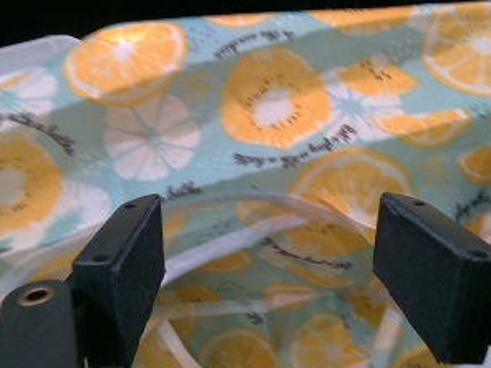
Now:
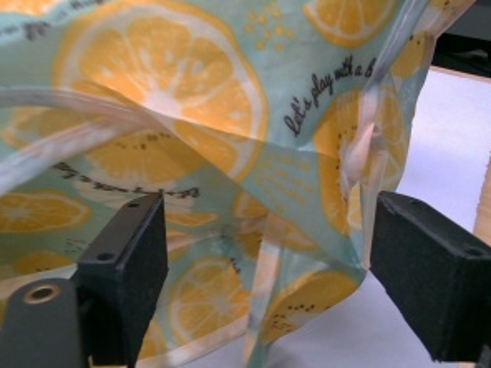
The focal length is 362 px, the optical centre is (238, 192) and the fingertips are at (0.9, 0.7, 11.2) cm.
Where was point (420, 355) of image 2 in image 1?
out of view
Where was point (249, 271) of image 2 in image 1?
[360, 328]
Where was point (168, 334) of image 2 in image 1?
out of view
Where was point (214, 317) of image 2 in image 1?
[326, 362]
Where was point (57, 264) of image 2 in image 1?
[207, 297]
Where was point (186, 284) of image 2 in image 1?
[304, 330]
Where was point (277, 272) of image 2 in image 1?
[400, 336]
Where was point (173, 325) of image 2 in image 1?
[292, 362]
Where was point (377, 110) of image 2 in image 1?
out of view
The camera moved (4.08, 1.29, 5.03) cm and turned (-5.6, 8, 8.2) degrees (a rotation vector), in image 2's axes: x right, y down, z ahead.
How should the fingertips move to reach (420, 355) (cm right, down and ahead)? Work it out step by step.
Match in image 1: out of view, so can't triangulate
Estimated depth: about 17.0 cm
Right of the camera: about 8.7 cm
Down from the camera: about 7.8 cm
Offset = (right, down, depth) - fingertips = (8.7, 7.8, 17.0) - (0.9, 0.7, 11.2) = (7.8, 7.1, 5.8) cm
Between the fingers? no
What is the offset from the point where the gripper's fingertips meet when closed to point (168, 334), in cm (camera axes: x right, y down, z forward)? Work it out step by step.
Match in image 1: out of view, so can't triangulate
Estimated depth: about 16.7 cm
Right of the camera = (x - centre x) * depth / focal length = (168 - 238) * 16.7 / 362 = -3.2 cm
Down from the camera = (y - centre y) * depth / focal length = (334 - 192) * 16.7 / 362 = 6.6 cm
Offset = (right, down, depth) - fingertips = (-3.2, 6.6, 16.7) - (0.9, 0.7, 11.2) = (-4.1, 5.9, 5.5) cm
Between the fingers? no
